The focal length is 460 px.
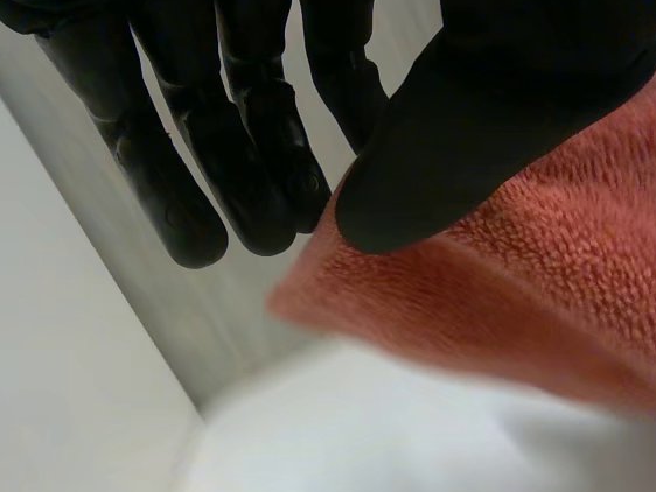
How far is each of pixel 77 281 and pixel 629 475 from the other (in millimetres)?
595

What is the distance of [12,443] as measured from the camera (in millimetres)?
364

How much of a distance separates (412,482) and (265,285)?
38.4 cm

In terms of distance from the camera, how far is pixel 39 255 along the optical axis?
0.52 metres

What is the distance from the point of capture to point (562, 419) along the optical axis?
36.6cm

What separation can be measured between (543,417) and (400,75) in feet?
1.58

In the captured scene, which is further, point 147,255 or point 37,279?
point 147,255

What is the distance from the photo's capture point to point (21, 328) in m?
0.44

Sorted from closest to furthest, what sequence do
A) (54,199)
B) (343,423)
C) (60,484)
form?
(60,484), (343,423), (54,199)

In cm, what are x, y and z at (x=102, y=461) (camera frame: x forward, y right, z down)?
(44.8, -22.8, 21.8)

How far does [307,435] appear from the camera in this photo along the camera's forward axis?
0.51 m

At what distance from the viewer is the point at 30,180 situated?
586mm

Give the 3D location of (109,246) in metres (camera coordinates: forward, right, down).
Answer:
(0.664, -0.321, 0.001)

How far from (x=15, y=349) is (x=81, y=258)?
0.21m

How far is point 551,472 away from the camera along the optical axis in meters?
0.33

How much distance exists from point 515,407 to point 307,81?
1.596ft

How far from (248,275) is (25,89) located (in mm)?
398

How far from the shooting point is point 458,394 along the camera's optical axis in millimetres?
452

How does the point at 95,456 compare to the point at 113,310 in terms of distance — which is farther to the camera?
the point at 113,310

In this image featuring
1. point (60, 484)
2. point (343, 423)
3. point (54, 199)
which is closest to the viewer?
point (60, 484)

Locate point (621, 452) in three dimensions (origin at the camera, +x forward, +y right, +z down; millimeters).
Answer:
(315, 204, 144)

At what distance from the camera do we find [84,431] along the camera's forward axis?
17.62 inches

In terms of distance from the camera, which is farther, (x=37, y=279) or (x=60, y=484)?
(x=37, y=279)
